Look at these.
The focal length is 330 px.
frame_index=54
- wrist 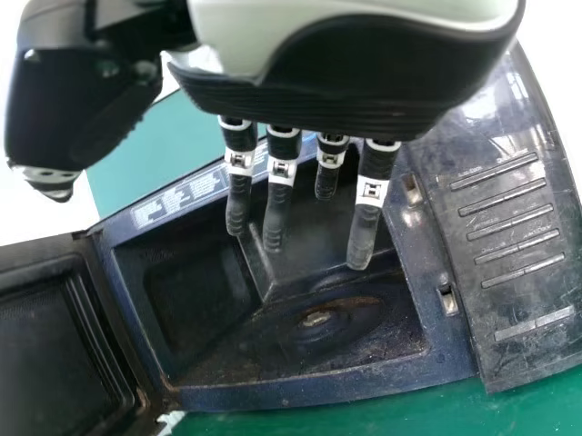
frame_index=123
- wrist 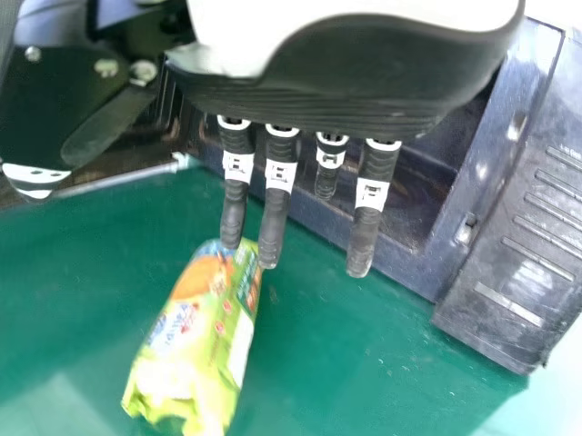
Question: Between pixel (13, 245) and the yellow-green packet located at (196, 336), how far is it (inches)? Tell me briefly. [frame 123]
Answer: approx 8.9 in

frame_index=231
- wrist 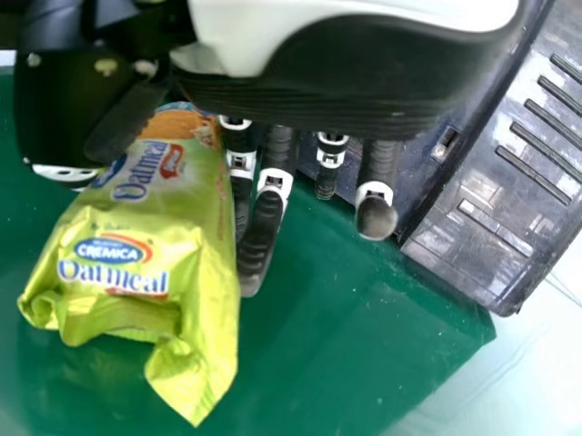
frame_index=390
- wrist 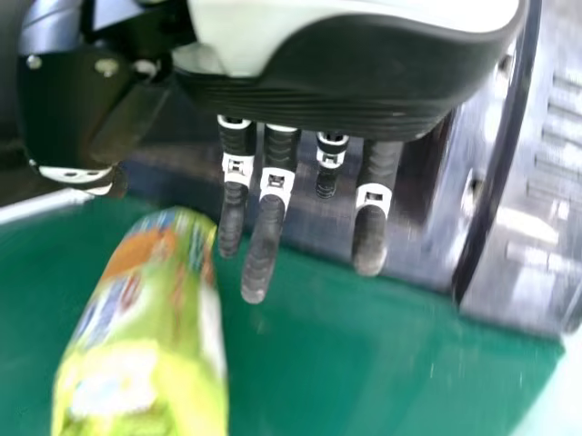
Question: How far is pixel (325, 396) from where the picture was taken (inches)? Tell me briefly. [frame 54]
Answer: Depth: 10.9 in.

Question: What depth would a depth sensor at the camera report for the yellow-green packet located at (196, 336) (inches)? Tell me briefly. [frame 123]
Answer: I'd say 5.9 in.

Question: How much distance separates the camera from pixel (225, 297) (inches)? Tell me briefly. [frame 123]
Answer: Roughly 7.1 in from the viewpoint.

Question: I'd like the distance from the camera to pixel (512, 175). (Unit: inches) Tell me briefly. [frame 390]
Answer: 7.1 in or so.

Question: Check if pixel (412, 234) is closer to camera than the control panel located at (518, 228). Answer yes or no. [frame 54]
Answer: no

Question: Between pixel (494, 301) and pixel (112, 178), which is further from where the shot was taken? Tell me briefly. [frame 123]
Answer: That would be pixel (112, 178).

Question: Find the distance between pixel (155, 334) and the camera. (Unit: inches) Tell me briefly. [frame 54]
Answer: Looks like 13.9 in.

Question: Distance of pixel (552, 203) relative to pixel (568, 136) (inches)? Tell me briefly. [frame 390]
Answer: That's roughly 1.7 in.

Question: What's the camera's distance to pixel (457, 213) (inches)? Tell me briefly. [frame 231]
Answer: Around 6.6 in.

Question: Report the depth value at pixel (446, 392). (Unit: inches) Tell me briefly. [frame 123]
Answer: Pixel (446, 392) sits about 7.8 in away.

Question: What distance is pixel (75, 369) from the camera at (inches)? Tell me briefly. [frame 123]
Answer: Roughly 6.3 in from the viewpoint.

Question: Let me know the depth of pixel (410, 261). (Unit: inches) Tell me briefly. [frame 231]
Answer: Looks like 7.5 in.

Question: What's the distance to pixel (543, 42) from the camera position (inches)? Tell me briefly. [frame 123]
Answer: Estimated at 7.2 in.

